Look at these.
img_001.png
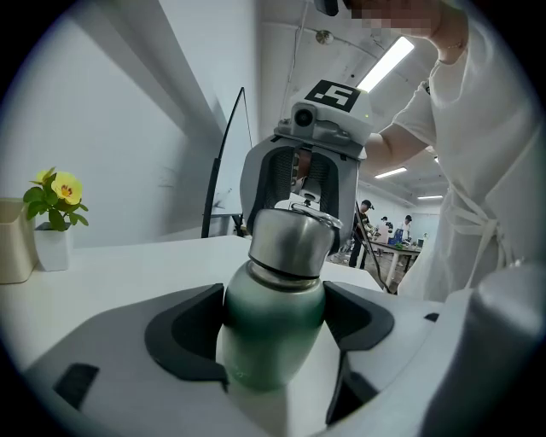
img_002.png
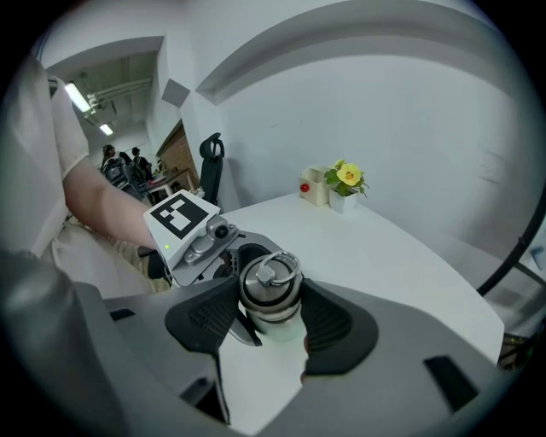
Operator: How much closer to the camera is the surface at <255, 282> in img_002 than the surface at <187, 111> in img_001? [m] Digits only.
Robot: 0.505
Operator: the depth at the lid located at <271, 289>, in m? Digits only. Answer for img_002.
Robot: 0.088
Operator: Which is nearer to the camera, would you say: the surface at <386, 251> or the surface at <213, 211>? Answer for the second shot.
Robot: surface at <213, 211>
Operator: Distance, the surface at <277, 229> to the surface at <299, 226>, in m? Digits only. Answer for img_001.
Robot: 0.013
